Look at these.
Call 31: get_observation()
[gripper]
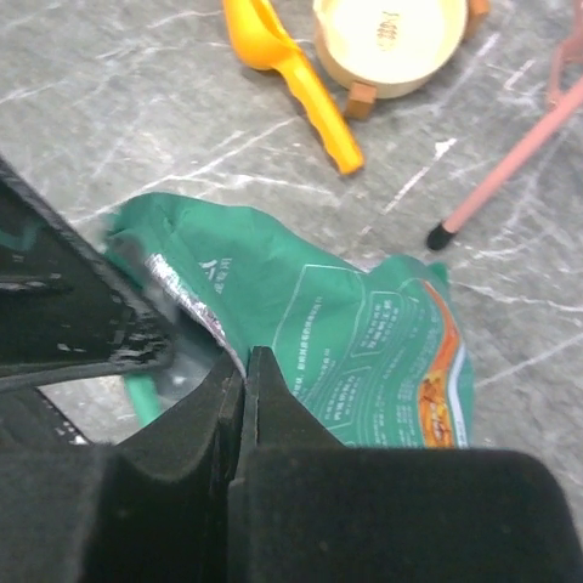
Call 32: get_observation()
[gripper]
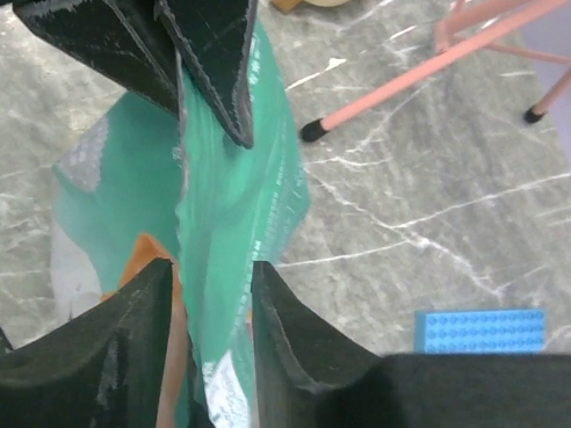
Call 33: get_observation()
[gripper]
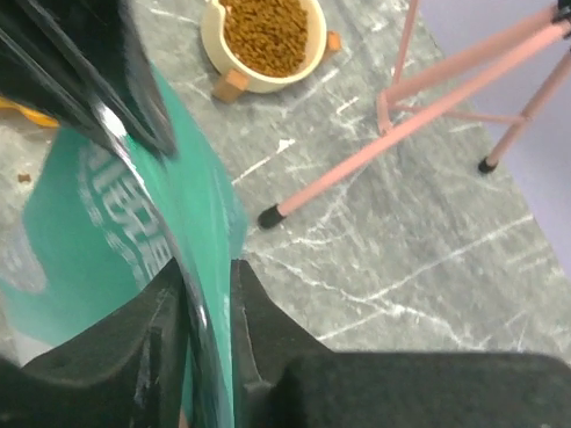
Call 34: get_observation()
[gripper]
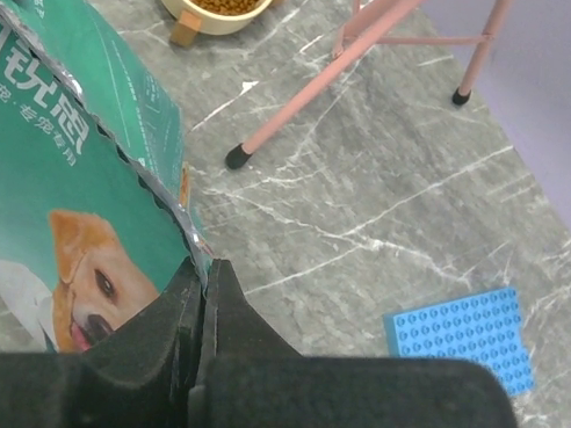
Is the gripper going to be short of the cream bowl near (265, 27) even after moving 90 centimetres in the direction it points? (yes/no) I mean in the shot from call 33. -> No
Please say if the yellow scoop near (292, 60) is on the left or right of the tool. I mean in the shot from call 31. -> Right, that's it.
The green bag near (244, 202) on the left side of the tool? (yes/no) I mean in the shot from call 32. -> No
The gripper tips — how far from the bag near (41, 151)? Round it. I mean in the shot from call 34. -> Around 9 centimetres to the bag near (41, 151).
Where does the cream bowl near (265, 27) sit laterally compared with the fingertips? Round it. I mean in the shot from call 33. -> Looks like 4 centimetres to the right.
